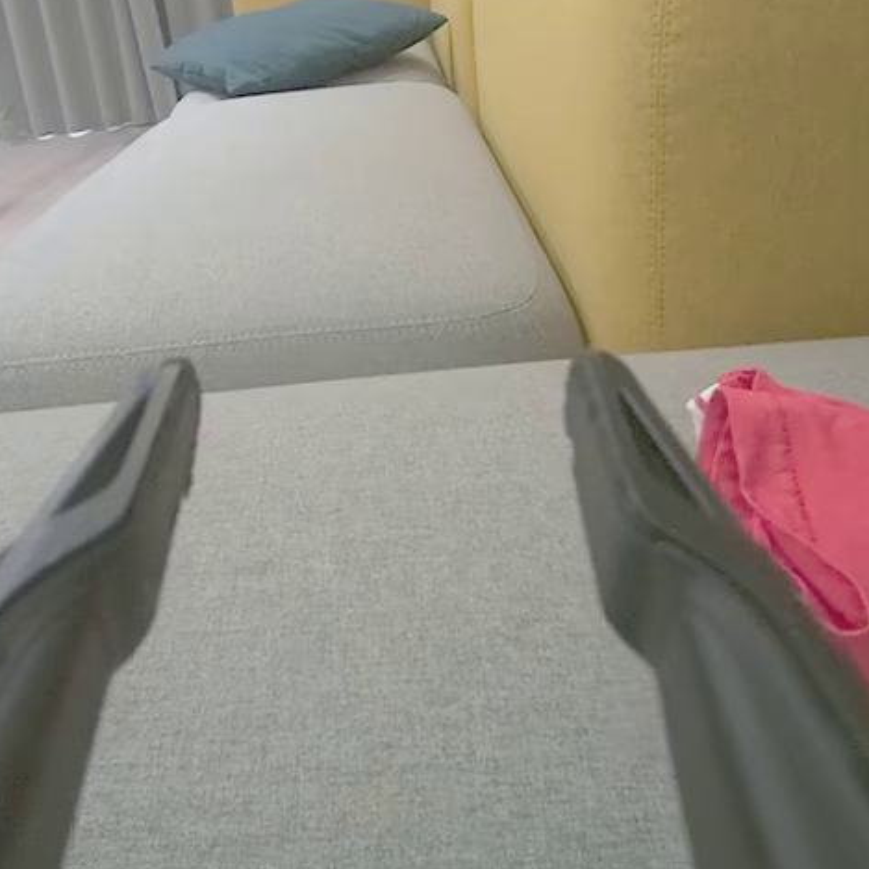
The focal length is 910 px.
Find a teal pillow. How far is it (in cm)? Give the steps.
Location: (289, 47)
Edge pixels: (171, 78), (427, 10)
Apparent size = sqrt((427 - 171)^2 + (78 - 10)^2) = 265 px
Physical size: about 52.9 cm
Depth = focal length * physical size / apparent size = 910 * 52.9 / 265 = 181.7 cm
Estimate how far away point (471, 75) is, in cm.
168.1
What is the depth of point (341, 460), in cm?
39.4
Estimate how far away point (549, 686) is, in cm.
26.2
